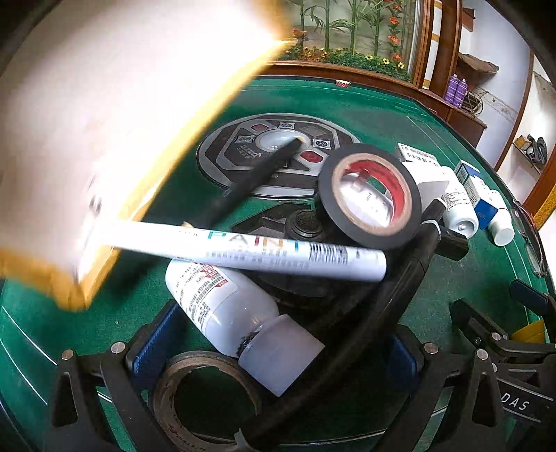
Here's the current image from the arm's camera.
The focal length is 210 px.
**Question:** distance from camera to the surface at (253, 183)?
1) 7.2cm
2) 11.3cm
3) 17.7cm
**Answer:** 3

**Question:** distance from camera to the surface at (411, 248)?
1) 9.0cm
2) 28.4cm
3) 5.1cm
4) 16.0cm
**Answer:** 1

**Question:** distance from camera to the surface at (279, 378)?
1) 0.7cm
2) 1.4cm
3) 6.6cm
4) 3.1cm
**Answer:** 3

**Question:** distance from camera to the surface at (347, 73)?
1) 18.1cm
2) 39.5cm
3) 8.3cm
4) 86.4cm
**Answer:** 4

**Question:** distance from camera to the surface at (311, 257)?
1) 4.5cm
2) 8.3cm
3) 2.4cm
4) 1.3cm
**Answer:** 2

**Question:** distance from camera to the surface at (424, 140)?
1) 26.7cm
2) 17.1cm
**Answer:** 1

